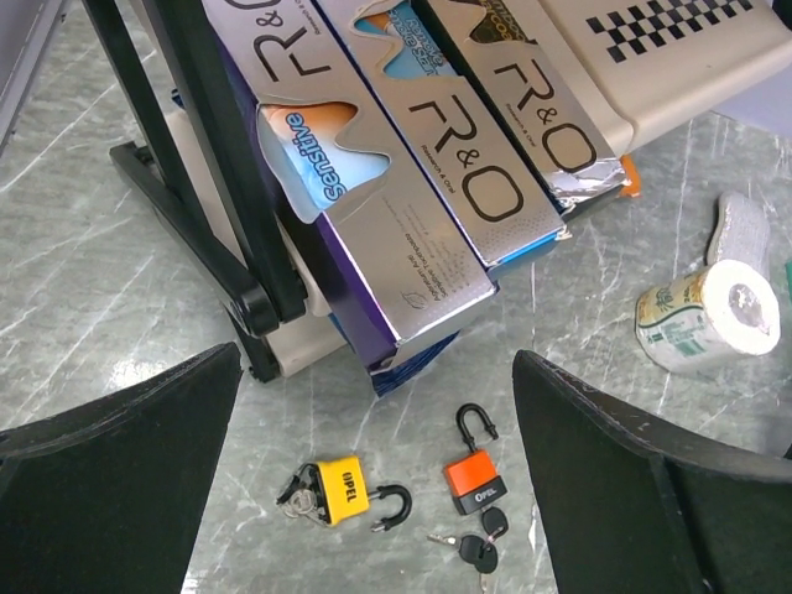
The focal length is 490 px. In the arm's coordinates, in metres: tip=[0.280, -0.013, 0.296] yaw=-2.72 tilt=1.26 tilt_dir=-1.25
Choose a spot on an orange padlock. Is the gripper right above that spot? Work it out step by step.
Orange padlock: pixel (474, 479)
Where the gripper would land: (283, 435)
Error right in the image ~ 0.162 m
Error up in the image ~ -0.032 m
Image right, in the arm's axes = (cos(yaw), sin(yaw)) = (cos(-2.72), sin(-2.72)) = (-0.912, -0.409)
Image up, in the arm's axes = (-sin(yaw), cos(yaw)) = (0.409, -0.912)
Move = error right * image right + error up * image up = 0.162 * (-0.912, -0.409) + (-0.032) * (0.409, -0.912) = (-0.161, -0.037) m
Target = tip + move = (0.280, -0.013) + (-0.161, -0.037) = (0.119, -0.050) m
Distance to move = sqrt((-0.161)**2 + (-0.037)**2) = 0.165 m
Lined up (within 0.02 m)? 0.165 >= 0.02, so no
